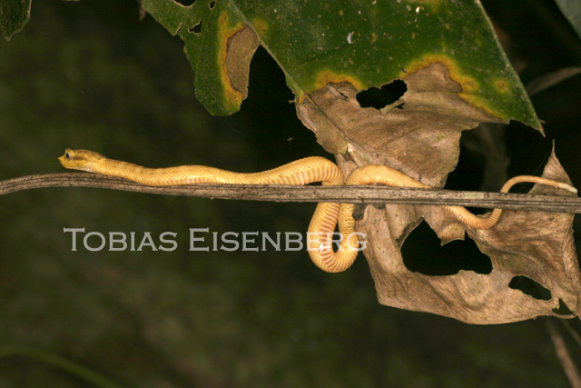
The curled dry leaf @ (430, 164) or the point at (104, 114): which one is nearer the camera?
The curled dry leaf @ (430, 164).

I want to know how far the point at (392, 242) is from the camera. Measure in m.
0.253 m.

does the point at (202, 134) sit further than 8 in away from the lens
Yep.

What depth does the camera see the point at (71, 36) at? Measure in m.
0.322 m.

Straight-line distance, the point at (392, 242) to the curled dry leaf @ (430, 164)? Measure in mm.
40 mm.

